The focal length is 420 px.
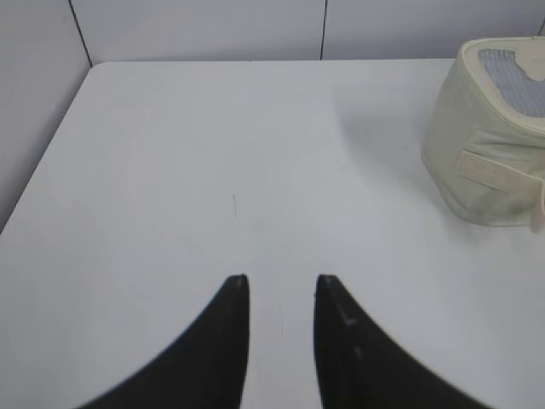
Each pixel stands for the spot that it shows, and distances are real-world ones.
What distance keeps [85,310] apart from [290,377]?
0.208 m

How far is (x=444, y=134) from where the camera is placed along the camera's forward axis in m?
0.491

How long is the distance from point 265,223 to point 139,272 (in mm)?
147

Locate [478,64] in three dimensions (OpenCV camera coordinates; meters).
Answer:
(0.210, -0.129, 0.431)

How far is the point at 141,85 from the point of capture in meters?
0.713

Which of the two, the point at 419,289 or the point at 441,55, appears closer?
the point at 419,289

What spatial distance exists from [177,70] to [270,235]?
0.416m

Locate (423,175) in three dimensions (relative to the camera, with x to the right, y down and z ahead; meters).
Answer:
(0.195, -0.020, 0.544)

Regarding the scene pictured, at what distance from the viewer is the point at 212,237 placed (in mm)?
474

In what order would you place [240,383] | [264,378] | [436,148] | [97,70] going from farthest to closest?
[97,70], [436,148], [264,378], [240,383]

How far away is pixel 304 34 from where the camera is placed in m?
0.787

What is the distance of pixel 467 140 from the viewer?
1.449 ft

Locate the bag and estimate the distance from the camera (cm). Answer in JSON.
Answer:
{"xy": [477, 149], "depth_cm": 42.6}

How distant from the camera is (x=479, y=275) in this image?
435 millimetres

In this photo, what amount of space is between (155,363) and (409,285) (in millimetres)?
393

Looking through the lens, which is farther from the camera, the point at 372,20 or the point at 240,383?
the point at 372,20

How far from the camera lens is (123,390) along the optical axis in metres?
0.066

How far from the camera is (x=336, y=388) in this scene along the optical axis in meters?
0.088
